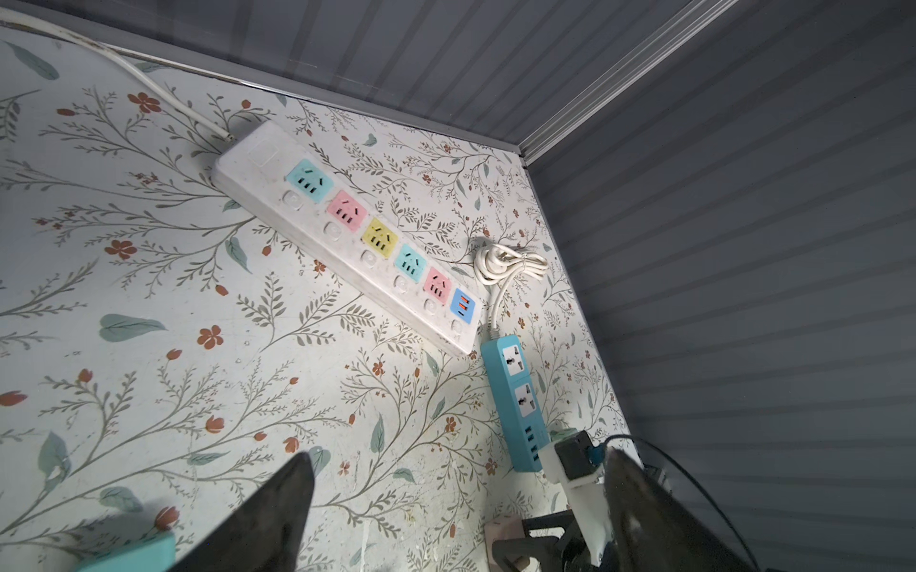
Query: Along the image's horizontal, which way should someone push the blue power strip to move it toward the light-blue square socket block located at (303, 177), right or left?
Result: left
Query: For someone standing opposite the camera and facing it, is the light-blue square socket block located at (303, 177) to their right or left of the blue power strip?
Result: right
